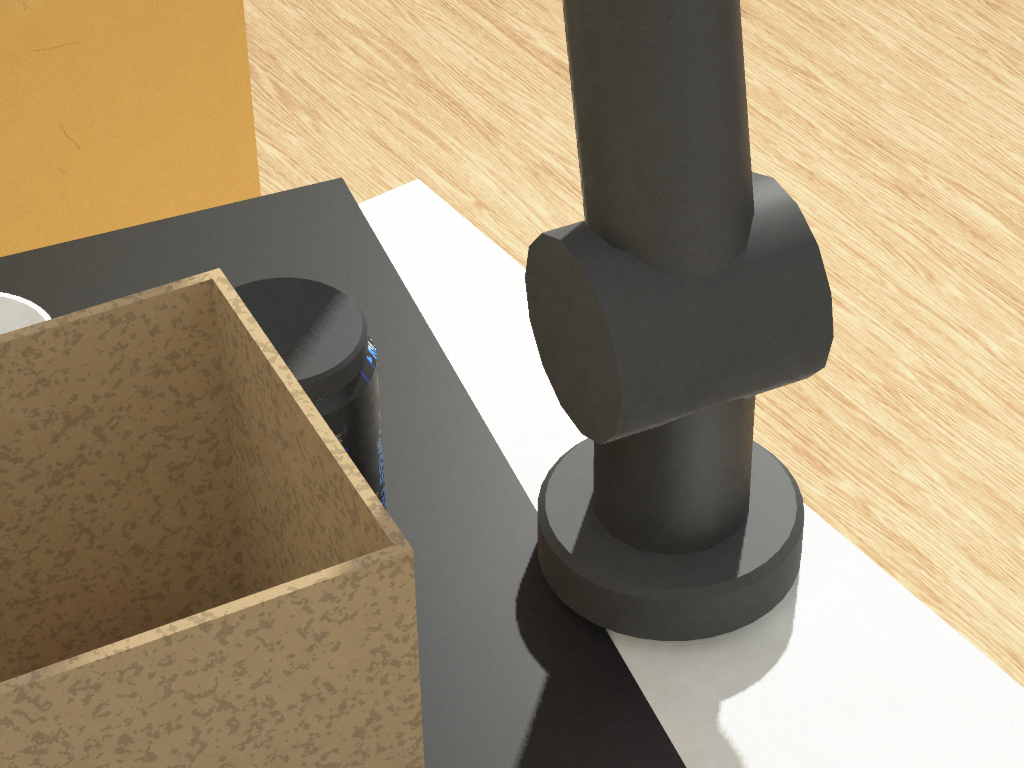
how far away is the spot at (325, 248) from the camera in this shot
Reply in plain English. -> I'd say 1.55 meters.
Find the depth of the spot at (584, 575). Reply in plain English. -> It's about 1.29 meters away.
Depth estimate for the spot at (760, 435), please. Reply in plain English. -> Roughly 2.68 meters from the viewpoint.
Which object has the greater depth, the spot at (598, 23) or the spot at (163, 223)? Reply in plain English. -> Farther: the spot at (163, 223)
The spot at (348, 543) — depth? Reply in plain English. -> The spot at (348, 543) sits about 1.10 meters away.
